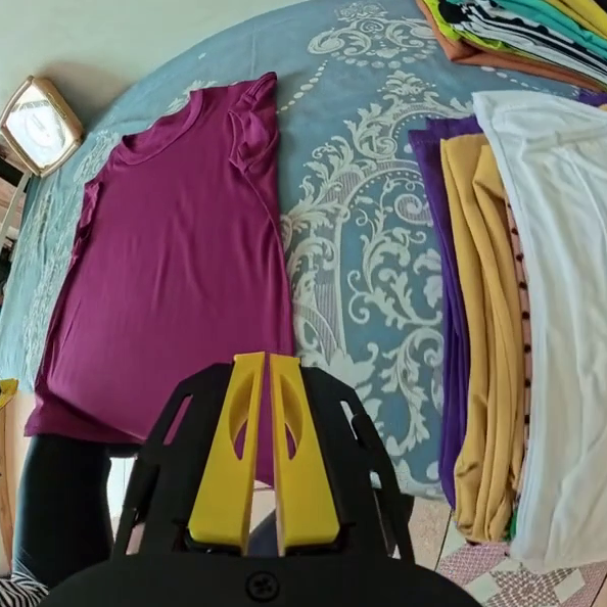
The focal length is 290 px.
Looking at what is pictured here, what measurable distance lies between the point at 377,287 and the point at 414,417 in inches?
5.79

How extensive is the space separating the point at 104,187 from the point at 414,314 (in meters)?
0.873

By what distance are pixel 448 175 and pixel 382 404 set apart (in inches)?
10.76

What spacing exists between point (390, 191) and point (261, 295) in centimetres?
22.0

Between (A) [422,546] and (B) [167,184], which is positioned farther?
(A) [422,546]

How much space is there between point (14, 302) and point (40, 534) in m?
1.078

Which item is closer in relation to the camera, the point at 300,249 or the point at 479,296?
the point at 479,296

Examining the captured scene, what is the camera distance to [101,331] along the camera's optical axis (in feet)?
1.613

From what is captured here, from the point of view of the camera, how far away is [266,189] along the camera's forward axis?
16.85 inches

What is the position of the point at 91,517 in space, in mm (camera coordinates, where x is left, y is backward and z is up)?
(451, -381, -440)

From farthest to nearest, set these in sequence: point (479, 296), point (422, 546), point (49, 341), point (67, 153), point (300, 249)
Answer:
point (67, 153)
point (422, 546)
point (49, 341)
point (300, 249)
point (479, 296)

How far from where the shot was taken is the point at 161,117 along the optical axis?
65.1cm

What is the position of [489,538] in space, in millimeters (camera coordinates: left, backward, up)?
(-168, -159, -181)

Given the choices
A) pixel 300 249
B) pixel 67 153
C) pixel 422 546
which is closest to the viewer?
pixel 300 249

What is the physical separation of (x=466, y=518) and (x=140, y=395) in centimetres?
48.3

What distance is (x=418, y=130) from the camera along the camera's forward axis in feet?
1.133

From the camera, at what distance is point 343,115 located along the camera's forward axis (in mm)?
433

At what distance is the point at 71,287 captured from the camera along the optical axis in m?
0.607

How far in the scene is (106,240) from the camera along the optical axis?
23.31 inches

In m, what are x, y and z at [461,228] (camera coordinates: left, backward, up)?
(-0.168, -0.284, 0.085)

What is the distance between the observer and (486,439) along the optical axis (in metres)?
0.200

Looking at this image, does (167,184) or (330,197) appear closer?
(330,197)

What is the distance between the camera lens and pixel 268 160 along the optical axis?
0.444 meters
